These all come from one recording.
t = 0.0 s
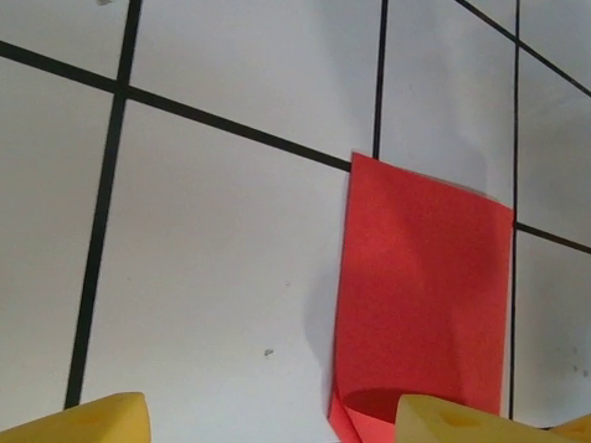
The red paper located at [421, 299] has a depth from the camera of 20.0 cm.
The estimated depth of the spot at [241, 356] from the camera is 14.8 cm.
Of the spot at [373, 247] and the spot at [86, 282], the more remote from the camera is the spot at [373, 247].
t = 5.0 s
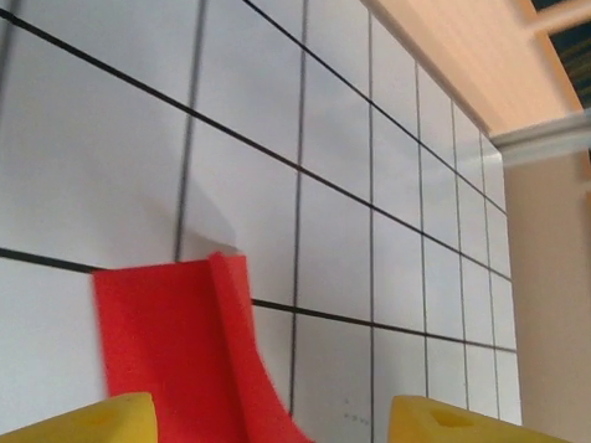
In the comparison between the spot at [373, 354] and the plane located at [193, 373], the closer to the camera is the plane located at [193, 373].
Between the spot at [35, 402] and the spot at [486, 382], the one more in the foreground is the spot at [35, 402].
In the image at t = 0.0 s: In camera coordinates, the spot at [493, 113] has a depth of 24.9 cm.
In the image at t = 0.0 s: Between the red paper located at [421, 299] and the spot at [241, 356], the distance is 8.5 cm.
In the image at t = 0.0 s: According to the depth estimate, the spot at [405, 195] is 20.1 cm from the camera.
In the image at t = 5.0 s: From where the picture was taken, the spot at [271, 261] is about 31.2 cm away.
